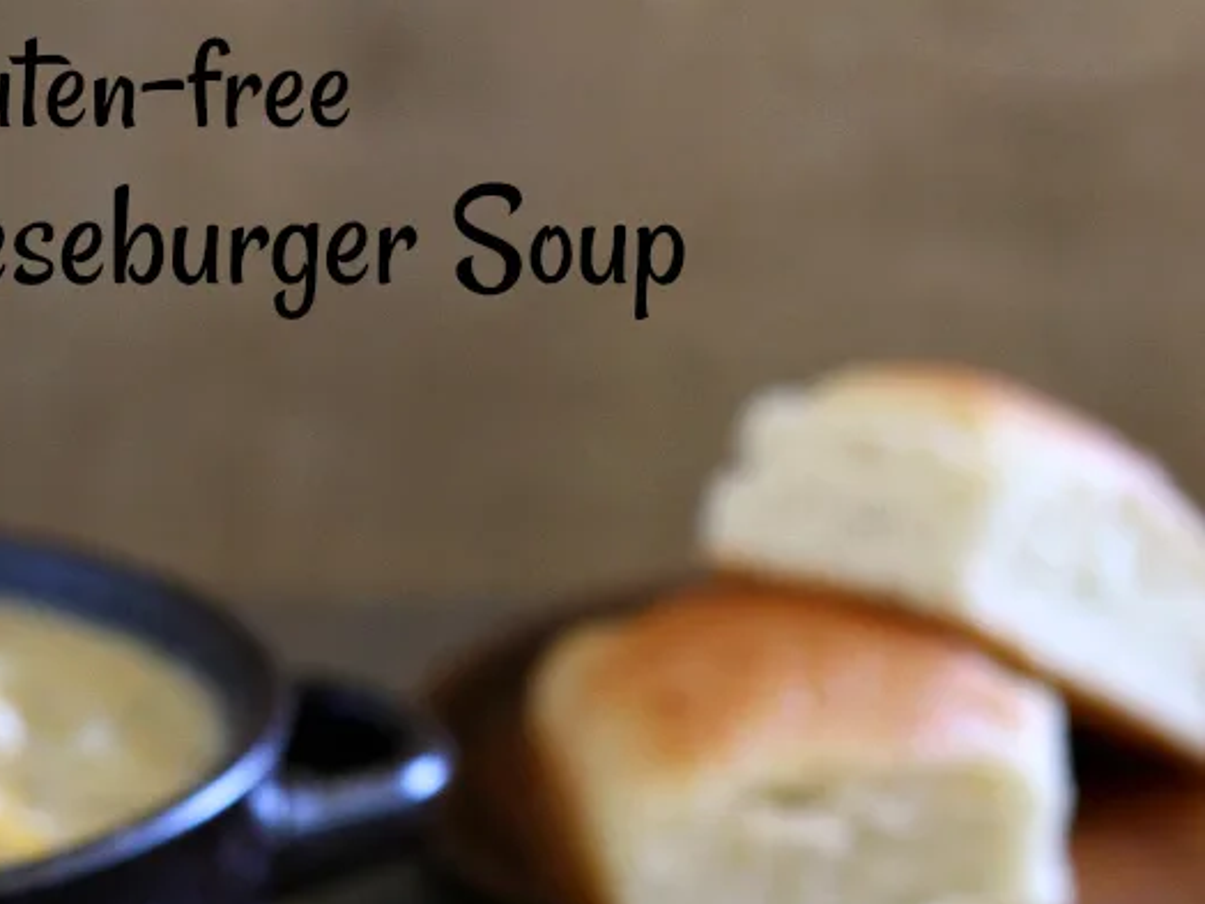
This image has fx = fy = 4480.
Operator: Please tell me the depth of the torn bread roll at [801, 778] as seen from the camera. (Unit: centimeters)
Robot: roughly 65.1 cm
